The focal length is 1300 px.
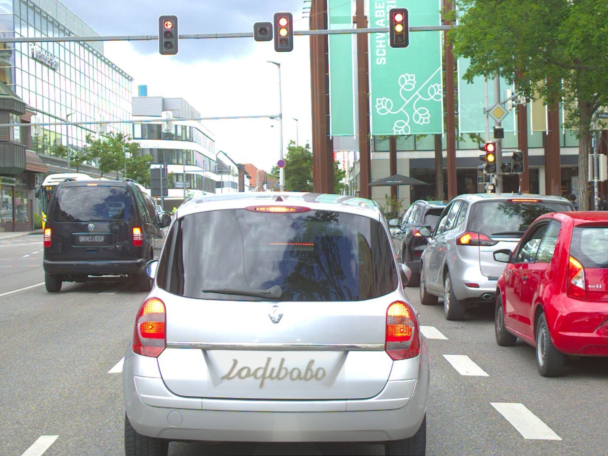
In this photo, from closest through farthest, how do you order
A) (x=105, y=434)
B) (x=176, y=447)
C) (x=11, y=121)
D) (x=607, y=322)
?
(x=176, y=447)
(x=105, y=434)
(x=607, y=322)
(x=11, y=121)

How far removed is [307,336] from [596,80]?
21.1 m

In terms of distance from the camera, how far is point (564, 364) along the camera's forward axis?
1112 cm

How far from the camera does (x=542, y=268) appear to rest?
12.2 metres

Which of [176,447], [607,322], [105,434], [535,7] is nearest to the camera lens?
[176,447]

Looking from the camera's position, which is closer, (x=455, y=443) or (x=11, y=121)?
(x=455, y=443)

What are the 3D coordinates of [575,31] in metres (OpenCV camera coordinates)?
(4.74, -3.40, 22.69)

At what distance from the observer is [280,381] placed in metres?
6.73

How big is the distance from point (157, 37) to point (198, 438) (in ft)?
94.9

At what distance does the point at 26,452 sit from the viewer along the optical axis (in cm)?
787

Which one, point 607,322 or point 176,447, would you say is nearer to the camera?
point 176,447

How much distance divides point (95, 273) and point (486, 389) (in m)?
11.3

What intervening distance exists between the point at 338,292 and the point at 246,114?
193ft

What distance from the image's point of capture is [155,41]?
3493 centimetres

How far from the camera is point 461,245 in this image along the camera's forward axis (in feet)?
55.7

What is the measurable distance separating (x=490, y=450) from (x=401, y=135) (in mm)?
62731

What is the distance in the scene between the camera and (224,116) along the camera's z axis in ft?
214

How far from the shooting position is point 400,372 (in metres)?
6.74

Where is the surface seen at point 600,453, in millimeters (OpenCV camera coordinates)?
(1849, 1396, 8122)

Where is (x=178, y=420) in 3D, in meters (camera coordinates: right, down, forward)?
(-0.64, 0.98, 6.68)

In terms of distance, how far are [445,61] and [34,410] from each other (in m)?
56.9

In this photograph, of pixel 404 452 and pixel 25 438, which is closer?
pixel 404 452

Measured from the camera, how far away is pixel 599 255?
36.7ft
